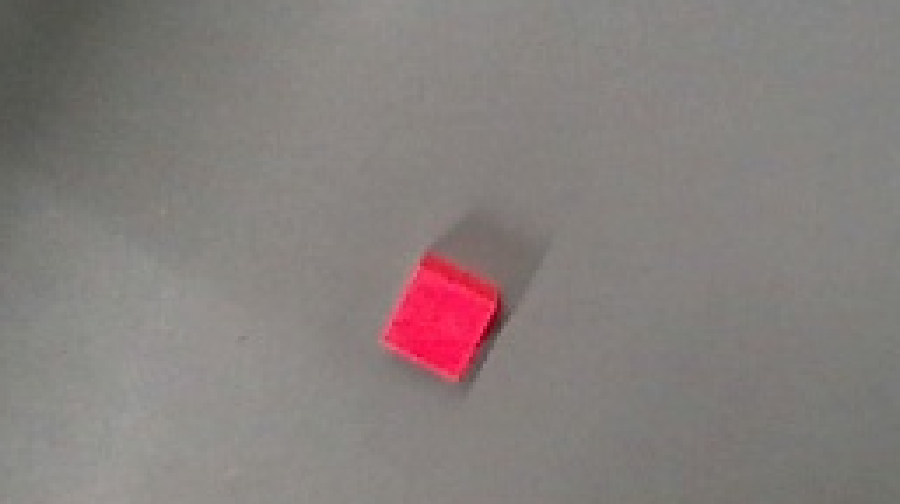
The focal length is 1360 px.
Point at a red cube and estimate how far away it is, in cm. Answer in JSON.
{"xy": [446, 309], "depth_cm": 53.9}
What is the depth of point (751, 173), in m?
0.56
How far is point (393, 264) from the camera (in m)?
0.57
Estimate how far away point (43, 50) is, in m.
0.56
